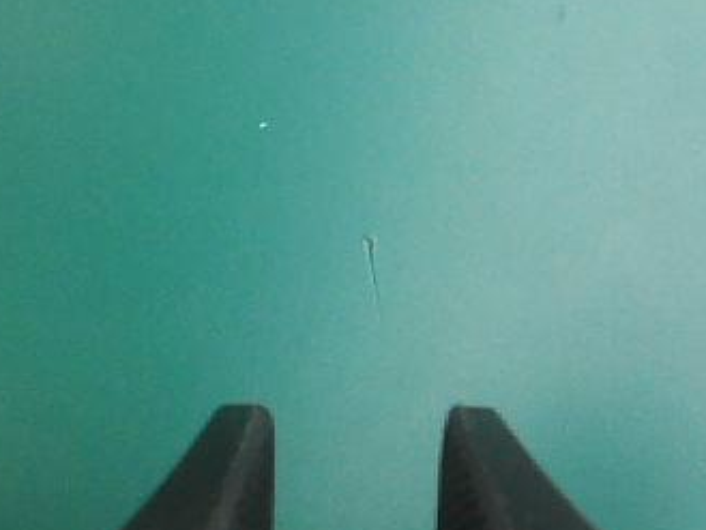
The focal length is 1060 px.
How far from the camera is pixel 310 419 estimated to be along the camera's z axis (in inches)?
12.09

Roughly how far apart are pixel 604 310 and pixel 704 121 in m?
0.060

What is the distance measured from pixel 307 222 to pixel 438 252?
0.041m

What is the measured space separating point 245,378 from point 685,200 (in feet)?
0.443

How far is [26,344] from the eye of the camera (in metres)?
0.332

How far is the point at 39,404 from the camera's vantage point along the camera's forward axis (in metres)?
0.327

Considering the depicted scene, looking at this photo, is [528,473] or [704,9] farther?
[704,9]

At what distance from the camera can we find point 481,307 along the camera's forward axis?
0.301 m

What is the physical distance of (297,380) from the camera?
1.016 ft

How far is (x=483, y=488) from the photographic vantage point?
0.100 meters

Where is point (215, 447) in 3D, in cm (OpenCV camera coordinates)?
(-1.4, 1.8, 10.6)

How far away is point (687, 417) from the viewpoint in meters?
0.285

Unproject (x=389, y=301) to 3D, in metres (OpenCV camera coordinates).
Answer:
(0.011, 0.010, 0.307)

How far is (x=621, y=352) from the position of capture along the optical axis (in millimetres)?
291

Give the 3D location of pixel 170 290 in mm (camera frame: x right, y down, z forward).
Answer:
(-56, 8, 323)

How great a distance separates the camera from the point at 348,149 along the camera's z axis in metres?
0.317

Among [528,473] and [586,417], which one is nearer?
[528,473]

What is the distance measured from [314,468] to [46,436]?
8.5 cm

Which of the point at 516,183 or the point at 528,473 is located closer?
the point at 528,473

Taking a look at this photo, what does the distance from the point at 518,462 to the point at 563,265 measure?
0.198 meters

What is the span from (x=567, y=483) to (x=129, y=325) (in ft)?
0.448
